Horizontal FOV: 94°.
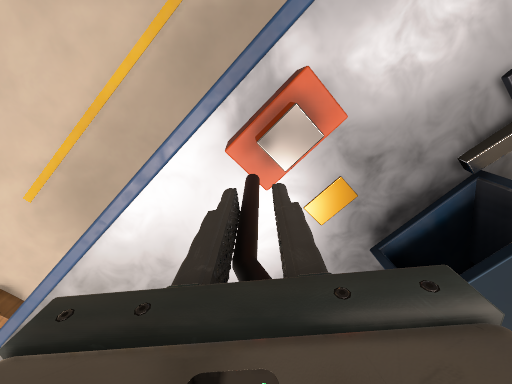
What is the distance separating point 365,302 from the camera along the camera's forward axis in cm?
6.4

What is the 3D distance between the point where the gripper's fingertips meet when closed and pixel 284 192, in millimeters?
35

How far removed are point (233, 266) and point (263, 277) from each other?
3.3 centimetres

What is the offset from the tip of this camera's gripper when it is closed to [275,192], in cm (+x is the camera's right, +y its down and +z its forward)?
(1.5, -0.5, -2.6)

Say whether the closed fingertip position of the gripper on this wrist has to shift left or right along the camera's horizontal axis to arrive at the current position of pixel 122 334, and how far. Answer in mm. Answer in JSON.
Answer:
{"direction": "left", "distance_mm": 35}

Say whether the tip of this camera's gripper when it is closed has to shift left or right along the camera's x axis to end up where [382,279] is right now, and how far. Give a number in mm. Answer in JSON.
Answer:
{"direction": "right", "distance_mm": 38}

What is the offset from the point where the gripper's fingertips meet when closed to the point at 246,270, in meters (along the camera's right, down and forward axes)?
(-0.005, 0.036, -0.082)

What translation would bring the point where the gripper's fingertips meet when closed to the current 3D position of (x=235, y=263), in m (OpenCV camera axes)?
(-0.012, 0.037, -0.067)

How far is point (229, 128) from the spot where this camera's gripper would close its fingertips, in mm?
177

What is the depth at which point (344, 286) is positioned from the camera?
70 mm

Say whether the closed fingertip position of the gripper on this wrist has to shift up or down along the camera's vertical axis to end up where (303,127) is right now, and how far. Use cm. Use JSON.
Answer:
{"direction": "up", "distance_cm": 7.6}

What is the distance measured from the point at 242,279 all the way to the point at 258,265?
0.01 meters

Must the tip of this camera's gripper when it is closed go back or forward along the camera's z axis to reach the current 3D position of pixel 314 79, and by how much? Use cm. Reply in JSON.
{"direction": "forward", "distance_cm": 6.6}

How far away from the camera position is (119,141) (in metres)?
1.18

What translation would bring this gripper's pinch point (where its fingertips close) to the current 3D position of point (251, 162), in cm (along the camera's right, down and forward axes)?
(-0.6, -4.4, 10.0)

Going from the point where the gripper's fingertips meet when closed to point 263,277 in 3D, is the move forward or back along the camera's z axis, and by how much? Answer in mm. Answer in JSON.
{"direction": "back", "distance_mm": 93}

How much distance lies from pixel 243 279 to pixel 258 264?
0.01 metres

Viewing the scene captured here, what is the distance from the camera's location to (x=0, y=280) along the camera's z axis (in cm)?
145.9

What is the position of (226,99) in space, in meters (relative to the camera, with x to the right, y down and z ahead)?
(-0.041, -0.130, 0.334)

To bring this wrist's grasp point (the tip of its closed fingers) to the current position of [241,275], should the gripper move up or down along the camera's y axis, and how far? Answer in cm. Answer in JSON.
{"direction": "down", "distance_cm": 3.9}
